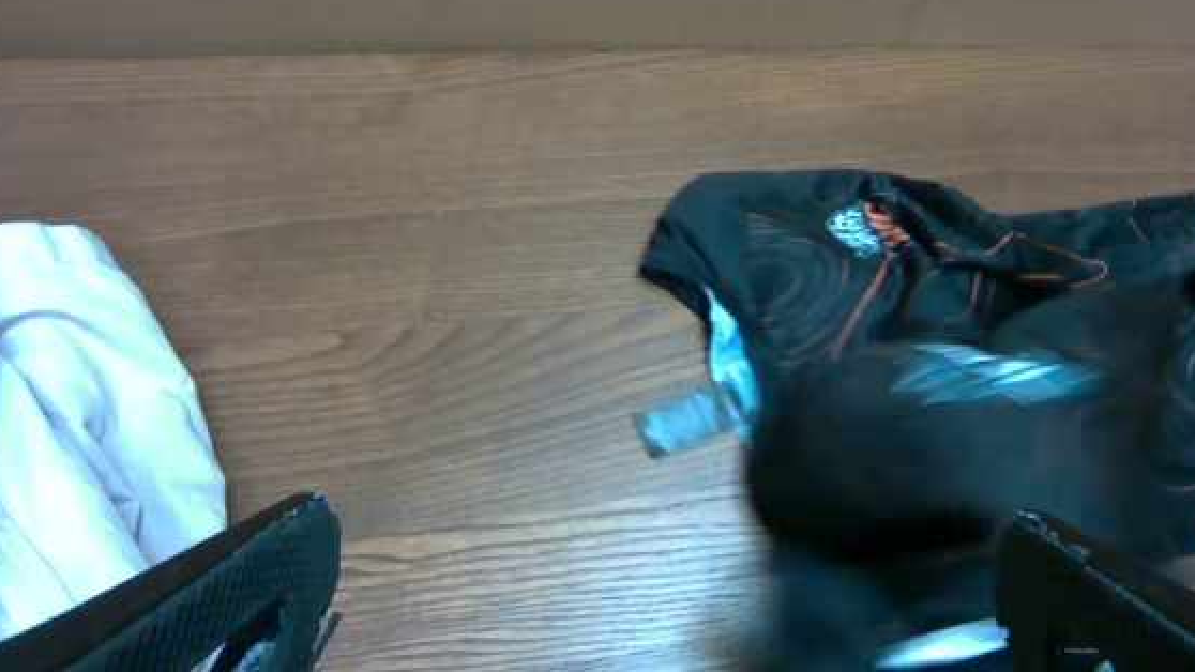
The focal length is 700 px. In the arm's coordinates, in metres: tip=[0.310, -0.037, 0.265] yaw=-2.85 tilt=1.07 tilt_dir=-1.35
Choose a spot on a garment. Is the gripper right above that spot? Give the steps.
Garment: pixel (106, 501)
Going straight down, the gripper lands: below the image
Error right in the image ≈ -0.208 m
Error up in the image ≈ 0.063 m
Image right, in the arm's axes = (cos(yaw), sin(yaw)) = (cos(-2.85), sin(-2.85)) = (-0.958, -0.287)
Image up, in the arm's axes = (-sin(yaw), cos(yaw)) = (0.287, -0.958)
Move = error right × image right + error up × image up = -0.208 × (-0.958, -0.287) + 0.063 × (0.287, -0.958) = (0.217, -0.001) m
New position = tip + move = (0.310, -0.037) + (0.217, -0.001) = (0.527, -0.038) m
Distance to move = √(0.217² + (-0.001)²) = 0.217 m
Lined up (within 0.02 m)? 0.217 ≥ 0.02, so no
